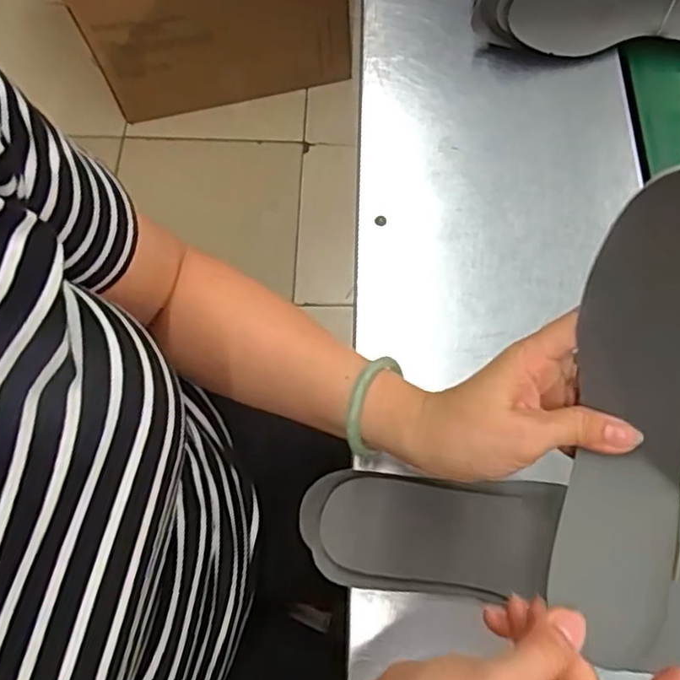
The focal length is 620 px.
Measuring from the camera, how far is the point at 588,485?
1.086 ft

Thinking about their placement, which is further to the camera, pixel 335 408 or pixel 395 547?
pixel 395 547

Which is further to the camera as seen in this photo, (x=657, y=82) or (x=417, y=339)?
(x=657, y=82)

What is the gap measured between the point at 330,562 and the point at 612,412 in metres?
0.202

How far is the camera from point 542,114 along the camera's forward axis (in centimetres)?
52.1

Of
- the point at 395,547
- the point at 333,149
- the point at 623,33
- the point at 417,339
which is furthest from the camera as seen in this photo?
the point at 333,149

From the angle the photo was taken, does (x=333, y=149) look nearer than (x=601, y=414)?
No

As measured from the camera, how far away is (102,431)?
27.0 cm

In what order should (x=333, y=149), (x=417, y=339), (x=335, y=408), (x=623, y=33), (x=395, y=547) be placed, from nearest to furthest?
(x=335, y=408)
(x=395, y=547)
(x=417, y=339)
(x=623, y=33)
(x=333, y=149)

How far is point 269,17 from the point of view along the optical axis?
126.4 cm

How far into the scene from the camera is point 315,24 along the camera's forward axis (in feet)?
4.347

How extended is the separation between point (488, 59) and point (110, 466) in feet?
1.546

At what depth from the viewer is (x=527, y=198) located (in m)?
0.498

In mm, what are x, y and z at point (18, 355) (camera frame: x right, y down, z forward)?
(-110, 4, 237)

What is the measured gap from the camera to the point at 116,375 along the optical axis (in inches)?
10.88

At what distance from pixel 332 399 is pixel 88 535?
0.467 ft

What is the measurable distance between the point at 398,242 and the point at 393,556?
231mm

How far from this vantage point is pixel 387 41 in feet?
1.817

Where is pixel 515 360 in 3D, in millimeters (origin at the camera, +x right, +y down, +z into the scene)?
(93, 10, 318)

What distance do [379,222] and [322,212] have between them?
0.873 meters

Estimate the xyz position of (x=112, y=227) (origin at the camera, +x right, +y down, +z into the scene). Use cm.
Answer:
(-11.0, -5.7, 32.0)

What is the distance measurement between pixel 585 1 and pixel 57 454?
52.2 cm

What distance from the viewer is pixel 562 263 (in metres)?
0.471
